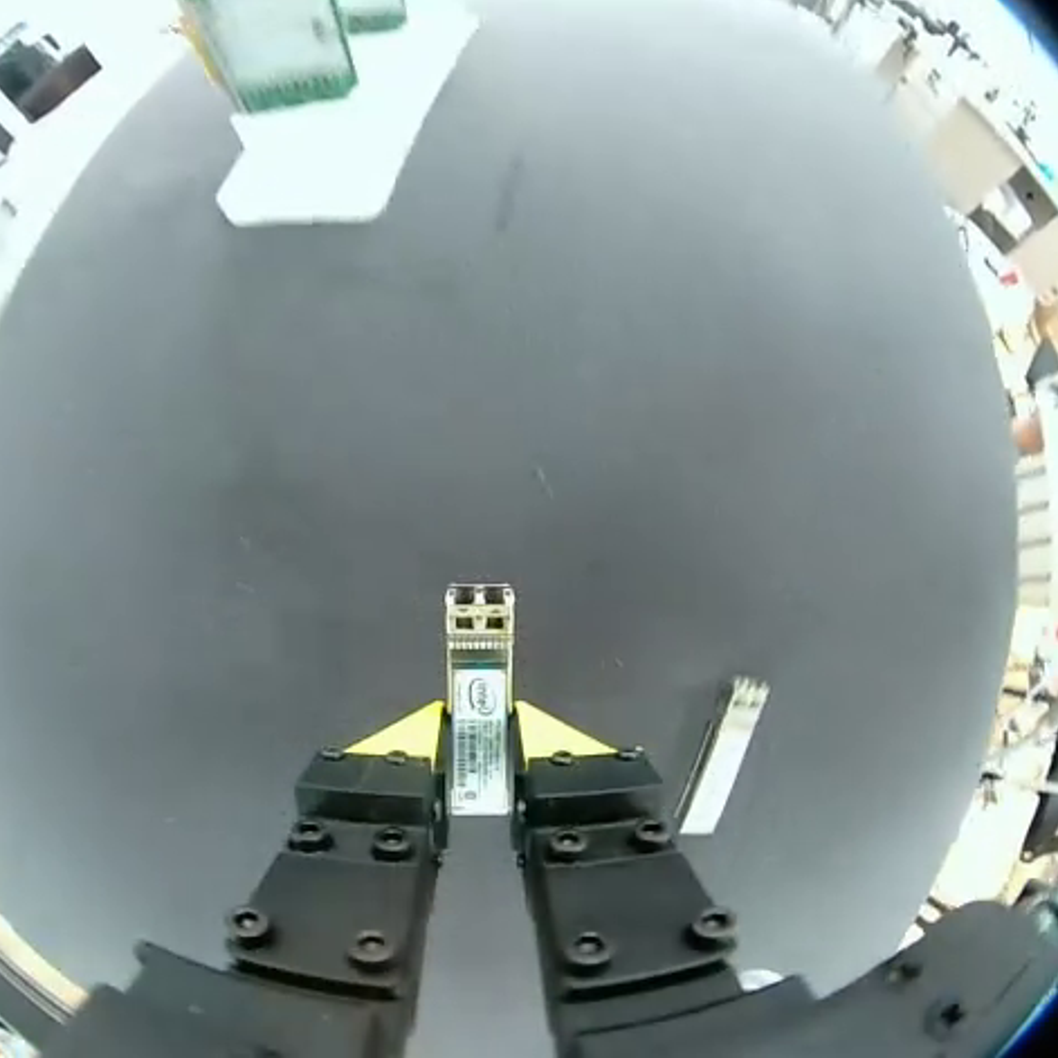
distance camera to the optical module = 4.1 inches
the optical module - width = 0.6 inches
